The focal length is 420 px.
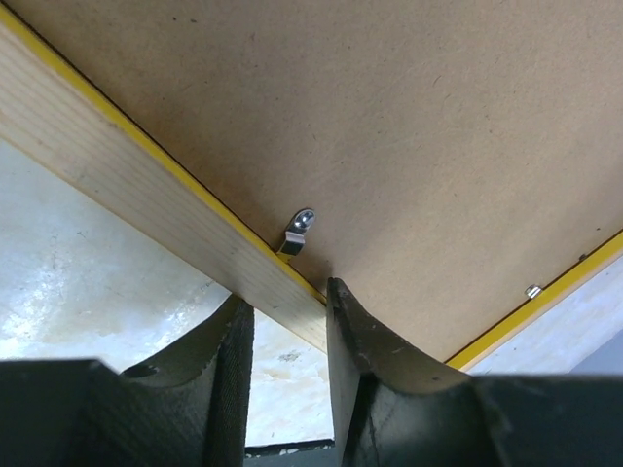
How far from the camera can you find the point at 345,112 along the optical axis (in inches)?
4.59

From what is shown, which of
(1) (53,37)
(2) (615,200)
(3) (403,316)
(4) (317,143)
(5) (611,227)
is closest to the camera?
(1) (53,37)

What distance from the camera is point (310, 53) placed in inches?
3.97

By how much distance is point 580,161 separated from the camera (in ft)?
0.63

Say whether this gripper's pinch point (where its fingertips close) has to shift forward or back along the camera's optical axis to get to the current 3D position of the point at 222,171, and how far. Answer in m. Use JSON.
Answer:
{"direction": "back", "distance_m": 0.038}

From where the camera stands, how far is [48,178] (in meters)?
0.09

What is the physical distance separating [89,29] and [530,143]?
0.510ft

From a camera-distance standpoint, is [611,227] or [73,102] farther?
[611,227]

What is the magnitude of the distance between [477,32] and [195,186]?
0.294 ft

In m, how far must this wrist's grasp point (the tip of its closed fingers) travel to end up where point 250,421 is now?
0.11

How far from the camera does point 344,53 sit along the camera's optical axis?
10.5cm

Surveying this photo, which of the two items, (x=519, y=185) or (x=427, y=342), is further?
(x=427, y=342)

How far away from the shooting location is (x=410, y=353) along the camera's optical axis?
0.08 meters

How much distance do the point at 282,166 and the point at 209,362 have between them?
6.2 cm

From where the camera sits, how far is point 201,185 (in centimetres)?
11.1

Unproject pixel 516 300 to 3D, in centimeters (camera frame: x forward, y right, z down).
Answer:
(26.7, 12.7, 4.1)

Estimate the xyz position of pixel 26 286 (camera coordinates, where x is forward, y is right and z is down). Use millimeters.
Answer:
(106, -75, 14)

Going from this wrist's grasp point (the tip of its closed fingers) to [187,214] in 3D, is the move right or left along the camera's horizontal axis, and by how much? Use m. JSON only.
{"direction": "left", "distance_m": 0.024}

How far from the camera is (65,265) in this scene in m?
0.11

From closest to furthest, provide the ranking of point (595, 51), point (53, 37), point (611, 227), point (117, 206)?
point (53, 37) → point (117, 206) → point (595, 51) → point (611, 227)

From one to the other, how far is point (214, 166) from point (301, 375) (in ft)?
0.46

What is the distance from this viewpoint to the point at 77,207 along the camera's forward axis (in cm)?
9.9

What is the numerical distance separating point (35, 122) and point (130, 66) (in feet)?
0.07

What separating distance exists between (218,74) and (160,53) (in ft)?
0.04

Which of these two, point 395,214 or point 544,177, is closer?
point 395,214

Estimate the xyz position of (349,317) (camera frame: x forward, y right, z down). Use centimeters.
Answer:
(10.4, 0.9, 2.1)

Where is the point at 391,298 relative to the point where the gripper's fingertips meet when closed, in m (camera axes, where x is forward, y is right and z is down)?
(0.043, 0.044, 0.010)
